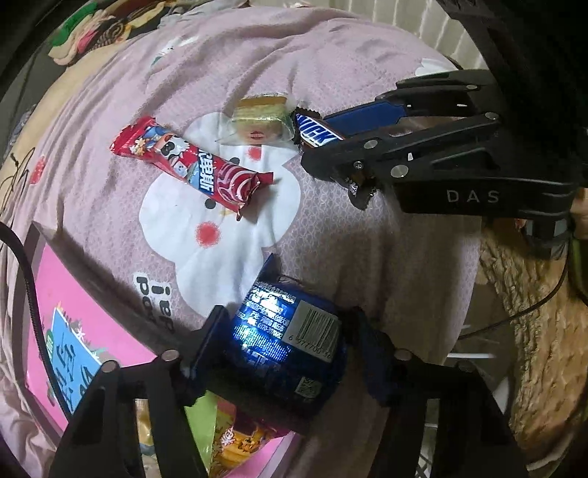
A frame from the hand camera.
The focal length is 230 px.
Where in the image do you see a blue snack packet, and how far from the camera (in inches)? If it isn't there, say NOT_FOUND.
290,342, 4 inches
